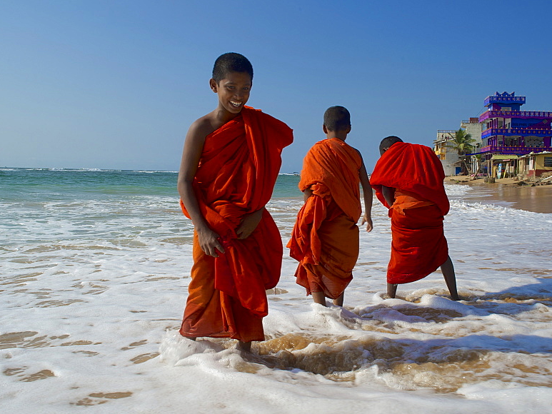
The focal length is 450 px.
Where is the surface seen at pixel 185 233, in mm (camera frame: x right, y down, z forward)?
(-1564, 463, 7898)

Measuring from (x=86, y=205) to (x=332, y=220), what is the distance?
40.7ft

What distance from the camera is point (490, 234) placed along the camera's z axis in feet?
24.5

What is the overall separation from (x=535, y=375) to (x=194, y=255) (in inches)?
67.6

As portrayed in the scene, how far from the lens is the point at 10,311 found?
135 inches

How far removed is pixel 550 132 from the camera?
1714 inches

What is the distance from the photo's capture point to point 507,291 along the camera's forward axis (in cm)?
375

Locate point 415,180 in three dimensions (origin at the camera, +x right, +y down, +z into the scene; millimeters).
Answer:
(1136, -217, 3577)

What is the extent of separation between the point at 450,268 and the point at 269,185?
6.50ft

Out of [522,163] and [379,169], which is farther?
[522,163]

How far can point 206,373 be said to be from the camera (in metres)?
2.13

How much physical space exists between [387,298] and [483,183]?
38.5 m

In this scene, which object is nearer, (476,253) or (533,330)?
(533,330)

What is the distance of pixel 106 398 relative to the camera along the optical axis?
1950 mm

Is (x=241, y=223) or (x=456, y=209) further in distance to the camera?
(x=456, y=209)

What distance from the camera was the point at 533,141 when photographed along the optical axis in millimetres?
44070

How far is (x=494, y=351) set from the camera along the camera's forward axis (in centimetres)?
231

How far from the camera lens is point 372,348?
8.00ft

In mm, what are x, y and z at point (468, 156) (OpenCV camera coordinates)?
(24451, -6384, 55476)

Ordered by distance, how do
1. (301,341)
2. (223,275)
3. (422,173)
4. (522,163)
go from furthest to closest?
(522,163) → (422,173) → (301,341) → (223,275)

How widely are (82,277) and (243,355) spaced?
9.40 feet

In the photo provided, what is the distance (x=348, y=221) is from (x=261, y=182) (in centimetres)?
116

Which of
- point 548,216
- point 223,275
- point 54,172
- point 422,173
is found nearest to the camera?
point 223,275
